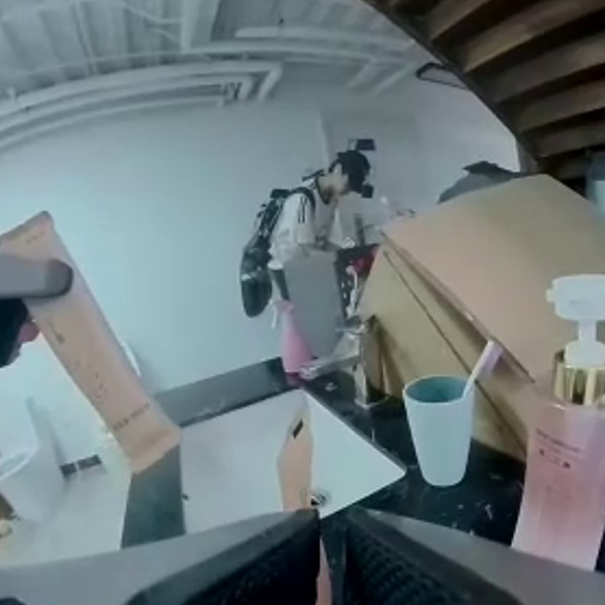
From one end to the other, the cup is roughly fourteen centimetres.
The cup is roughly six centimetres across.
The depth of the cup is thirty-five centimetres.
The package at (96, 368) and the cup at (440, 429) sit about thirty-four centimetres from each other.
